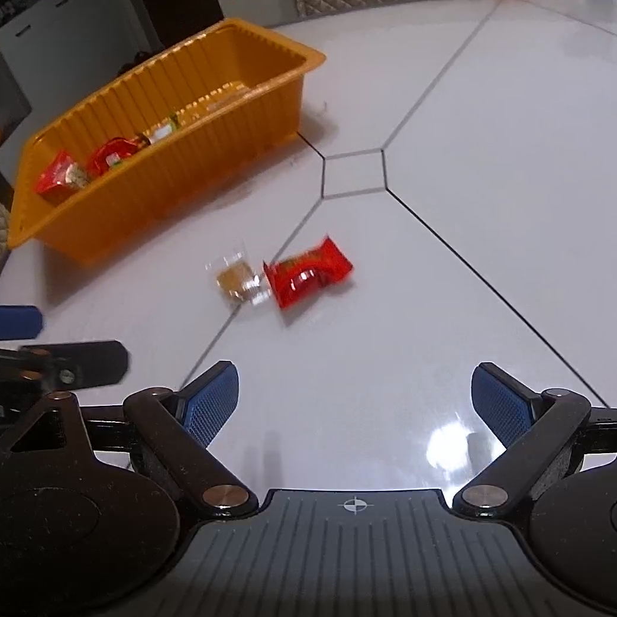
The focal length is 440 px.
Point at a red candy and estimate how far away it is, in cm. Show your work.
Pixel: (297, 276)
Endpoints: (271, 287), (344, 256)
Apparent span = sqrt((344 - 271)^2 + (287 - 256)^2) = 79 px
Actual span ≈ 4.4 cm
Depth = focal length * actual span / apparent span = 440 * 4.4 / 79 = 24.5 cm
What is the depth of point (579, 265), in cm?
23.1
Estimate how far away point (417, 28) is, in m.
0.468
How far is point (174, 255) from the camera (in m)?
0.300
